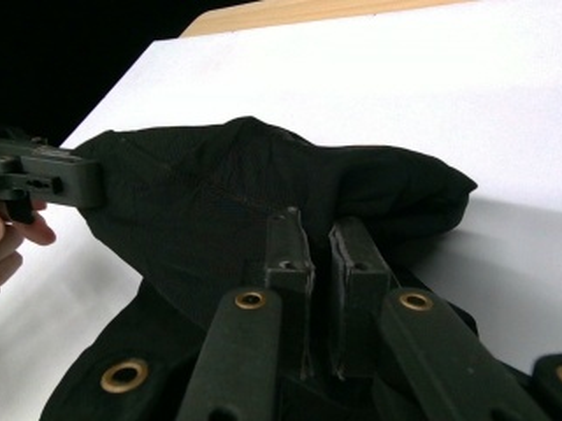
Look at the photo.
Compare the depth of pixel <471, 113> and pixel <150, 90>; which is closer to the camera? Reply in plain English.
That's pixel <471, 113>.
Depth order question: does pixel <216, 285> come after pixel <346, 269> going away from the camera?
yep
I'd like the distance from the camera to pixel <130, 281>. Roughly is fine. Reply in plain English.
I'd estimate 0.28 metres.
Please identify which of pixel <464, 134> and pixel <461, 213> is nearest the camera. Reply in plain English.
Pixel <461, 213>, by the look of it.
